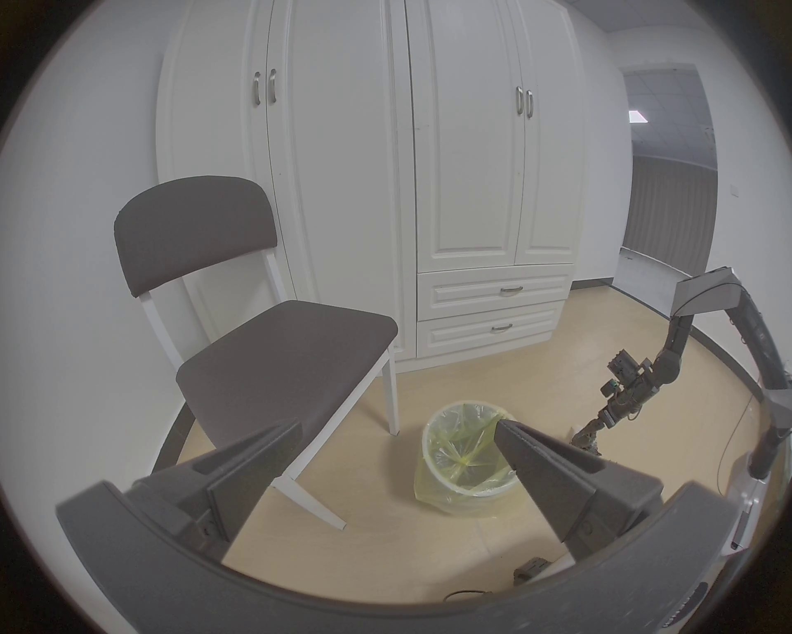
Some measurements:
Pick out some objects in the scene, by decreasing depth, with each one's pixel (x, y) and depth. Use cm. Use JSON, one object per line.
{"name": "yellow plastic bag", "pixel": [461, 469], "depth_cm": 44.7}
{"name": "brown chair", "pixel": [310, 363], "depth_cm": 34.1}

